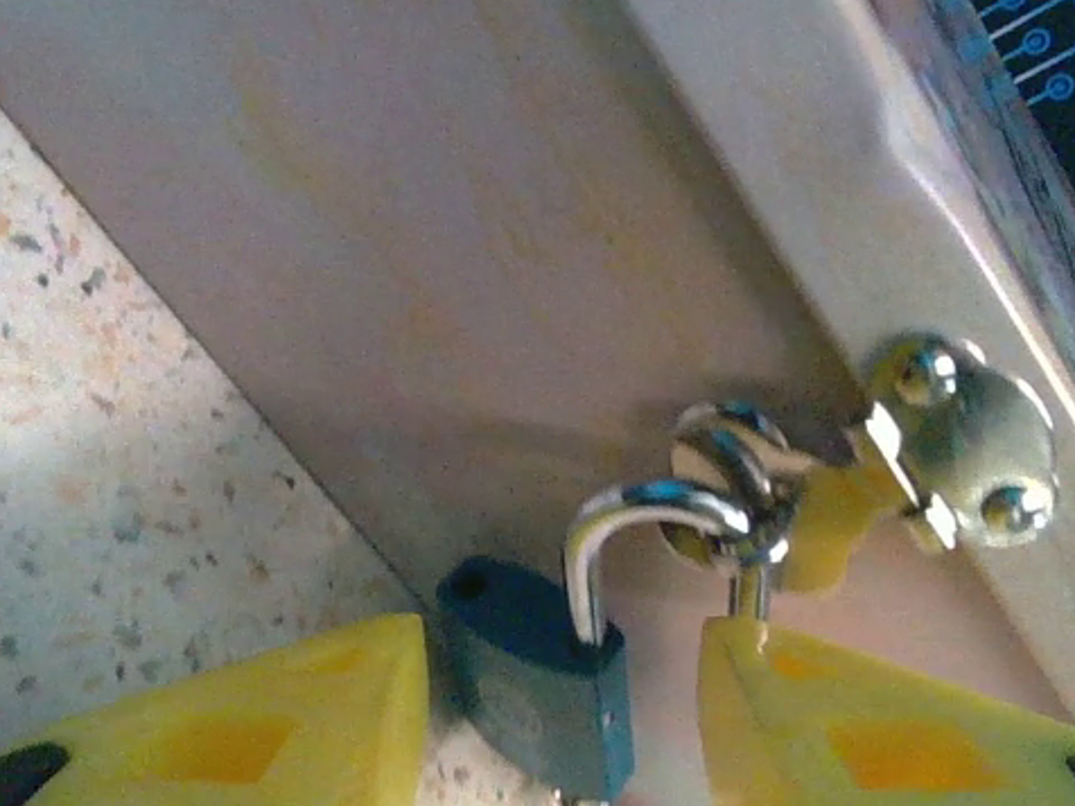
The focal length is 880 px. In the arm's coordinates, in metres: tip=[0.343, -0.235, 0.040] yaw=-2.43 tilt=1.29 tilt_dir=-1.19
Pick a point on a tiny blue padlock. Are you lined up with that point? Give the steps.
Tiny blue padlock: pixel (545, 696)
Going straight down, the gripper lands at: (526, 672)
Error right in the image ≈ 0.006 m
Error up in the image ≈ 0.000 m
Image right, in the arm's axes = (cos(yaw), sin(yaw)) = (cos(-2.43), sin(-2.43)) = (-0.757, -0.653)
Image up, in the arm's axes = (-sin(yaw), cos(yaw)) = (0.653, -0.757)
Move = error right * image right + error up * image up = 0.006 * (-0.757, -0.653) + 0.000 * (0.653, -0.757) = (-0.005, -0.004) m
Goal = tip + move = (0.343, -0.235) + (-0.005, -0.004) = (0.338, -0.239) m
Distance to move = sqrt((-0.005)^2 + (-0.004)^2) = 0.006 m
Lined up (within 0.02 m)? 0.006 < 0.02, so yes
